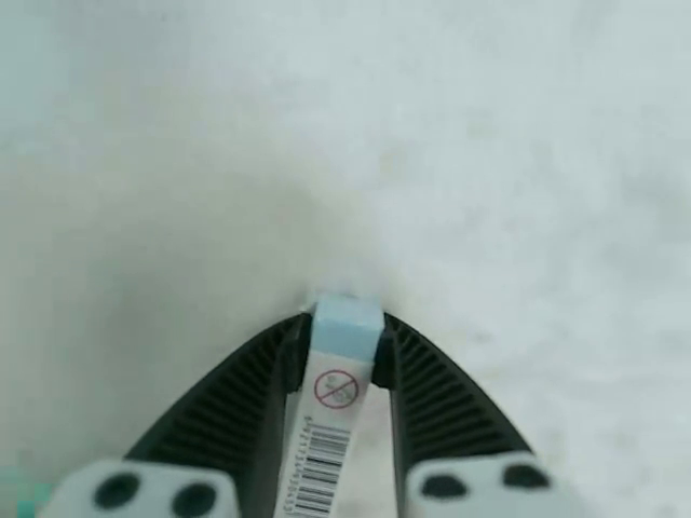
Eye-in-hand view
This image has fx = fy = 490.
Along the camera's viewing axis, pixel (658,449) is 15.9 centimeters out.
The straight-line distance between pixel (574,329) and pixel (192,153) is 12.3 centimeters.
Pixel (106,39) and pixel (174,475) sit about 11.0 centimeters from each other.
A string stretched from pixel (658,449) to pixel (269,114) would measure 16.1 centimeters.
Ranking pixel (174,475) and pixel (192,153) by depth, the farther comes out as pixel (192,153).
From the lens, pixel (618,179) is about 13.5 centimeters away.
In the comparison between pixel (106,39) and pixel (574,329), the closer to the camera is pixel (106,39).
